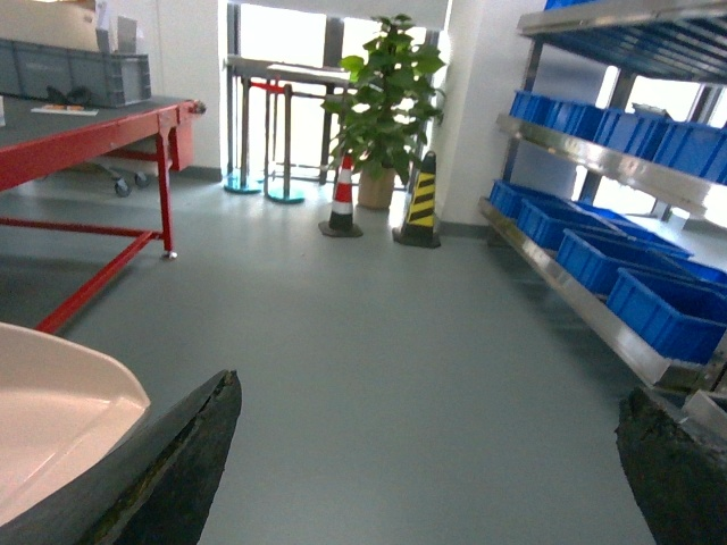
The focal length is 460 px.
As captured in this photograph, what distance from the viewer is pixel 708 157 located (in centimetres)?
141.2

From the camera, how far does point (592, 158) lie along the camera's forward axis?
1.952 meters

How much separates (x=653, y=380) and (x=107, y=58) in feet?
8.283

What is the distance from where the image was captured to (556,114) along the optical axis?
7.764 ft

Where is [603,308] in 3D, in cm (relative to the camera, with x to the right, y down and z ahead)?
(92.3, 10.2, 180.7)

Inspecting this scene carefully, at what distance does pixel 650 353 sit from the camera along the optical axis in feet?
5.082

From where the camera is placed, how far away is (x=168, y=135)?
96.03 inches

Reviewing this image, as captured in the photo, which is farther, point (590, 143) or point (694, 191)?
point (590, 143)

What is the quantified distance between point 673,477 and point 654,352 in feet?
5.649

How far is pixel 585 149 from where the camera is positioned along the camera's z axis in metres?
2.005

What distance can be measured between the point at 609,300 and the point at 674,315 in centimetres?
31.9

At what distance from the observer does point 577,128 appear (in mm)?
2144

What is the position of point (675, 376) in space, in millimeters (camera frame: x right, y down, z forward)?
(1001, 310, 1494)

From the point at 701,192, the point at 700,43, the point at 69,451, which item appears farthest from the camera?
the point at 700,43

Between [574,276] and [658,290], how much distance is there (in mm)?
337

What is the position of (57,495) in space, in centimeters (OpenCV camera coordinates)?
(-4.8, 3.2, 6.8)

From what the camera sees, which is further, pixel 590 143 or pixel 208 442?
pixel 590 143

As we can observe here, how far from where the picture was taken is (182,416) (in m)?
0.082

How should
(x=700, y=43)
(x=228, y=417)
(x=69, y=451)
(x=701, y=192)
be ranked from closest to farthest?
1. (x=228, y=417)
2. (x=69, y=451)
3. (x=701, y=192)
4. (x=700, y=43)

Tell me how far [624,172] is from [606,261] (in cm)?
37.4

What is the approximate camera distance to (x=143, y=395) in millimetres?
292

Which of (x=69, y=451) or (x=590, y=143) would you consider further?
(x=590, y=143)

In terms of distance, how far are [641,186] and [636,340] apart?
1.813ft
